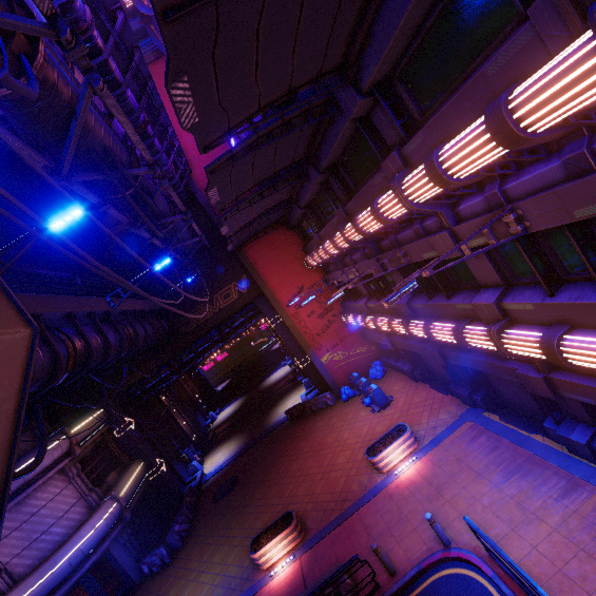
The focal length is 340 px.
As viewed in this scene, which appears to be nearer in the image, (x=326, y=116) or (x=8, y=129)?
(x=326, y=116)

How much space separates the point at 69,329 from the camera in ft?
36.8

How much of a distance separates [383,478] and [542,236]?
11.1 meters

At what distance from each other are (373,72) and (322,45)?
140 centimetres

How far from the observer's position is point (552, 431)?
416 inches

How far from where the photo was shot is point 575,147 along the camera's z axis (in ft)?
17.9

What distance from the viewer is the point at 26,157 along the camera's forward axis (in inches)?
74.2

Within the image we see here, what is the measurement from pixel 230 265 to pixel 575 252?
20.8m

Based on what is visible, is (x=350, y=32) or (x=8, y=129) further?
(x=8, y=129)

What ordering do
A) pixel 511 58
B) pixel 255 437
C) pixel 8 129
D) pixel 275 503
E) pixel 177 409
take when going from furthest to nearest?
pixel 177 409 → pixel 255 437 → pixel 275 503 → pixel 8 129 → pixel 511 58

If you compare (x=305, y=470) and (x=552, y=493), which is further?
(x=305, y=470)

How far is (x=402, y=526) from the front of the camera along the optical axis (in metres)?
11.4

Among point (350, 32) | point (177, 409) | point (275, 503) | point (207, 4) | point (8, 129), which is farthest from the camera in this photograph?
point (177, 409)

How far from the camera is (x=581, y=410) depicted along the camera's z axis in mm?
9449

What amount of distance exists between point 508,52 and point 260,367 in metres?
50.4

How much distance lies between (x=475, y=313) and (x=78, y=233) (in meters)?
25.6

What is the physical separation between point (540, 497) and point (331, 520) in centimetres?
759

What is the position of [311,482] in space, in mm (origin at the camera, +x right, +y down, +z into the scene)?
(658, 9250, 16782)

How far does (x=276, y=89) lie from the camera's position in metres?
7.60

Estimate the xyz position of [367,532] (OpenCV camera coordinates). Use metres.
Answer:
(2.47, 8.39, 12.03)

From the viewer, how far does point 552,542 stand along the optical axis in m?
8.39

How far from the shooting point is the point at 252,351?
244 feet

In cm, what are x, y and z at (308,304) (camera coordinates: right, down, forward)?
(70, 47, 2353)
